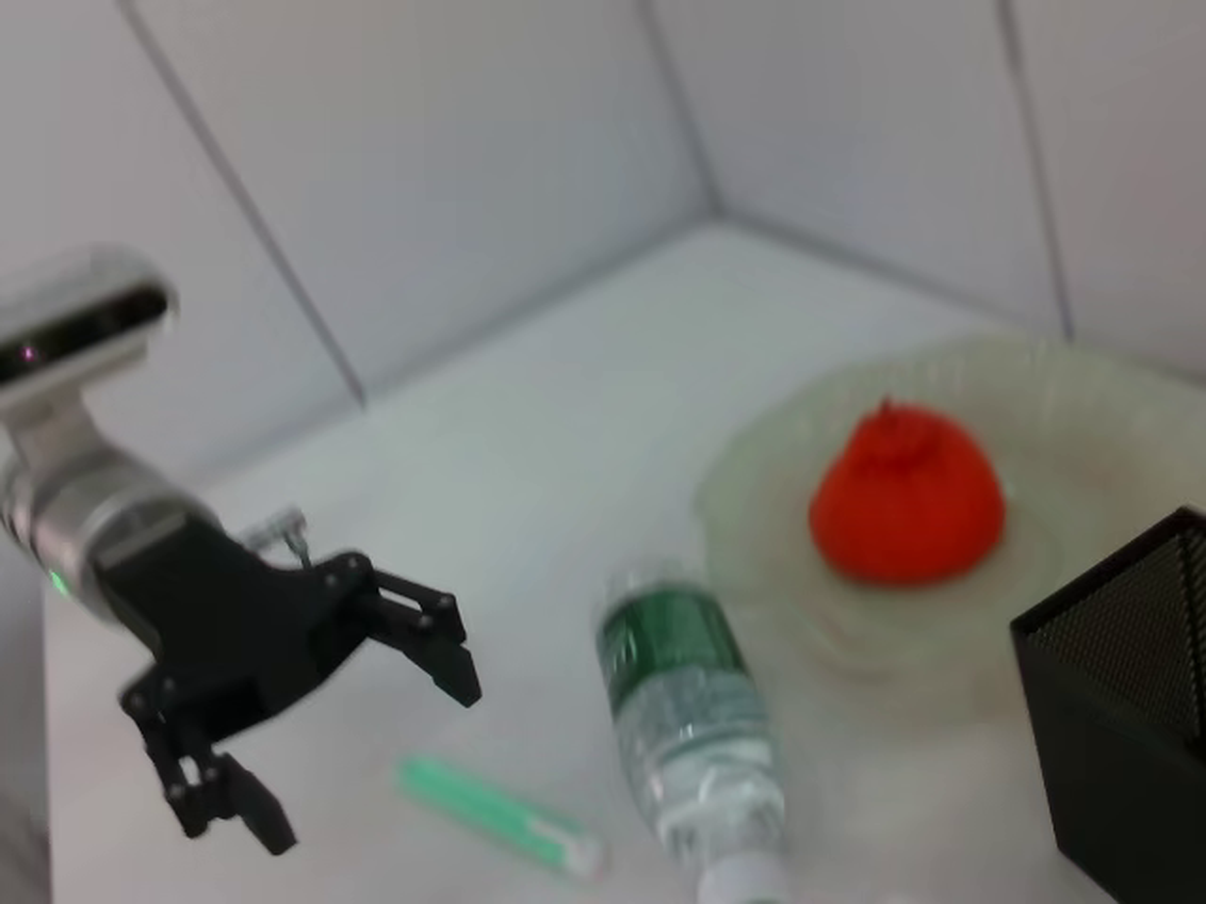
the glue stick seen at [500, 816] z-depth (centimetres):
47.4
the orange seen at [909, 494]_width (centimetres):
7.8
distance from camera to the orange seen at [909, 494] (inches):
19.5
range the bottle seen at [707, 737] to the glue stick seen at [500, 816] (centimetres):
11.2
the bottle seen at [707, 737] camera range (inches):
16.2
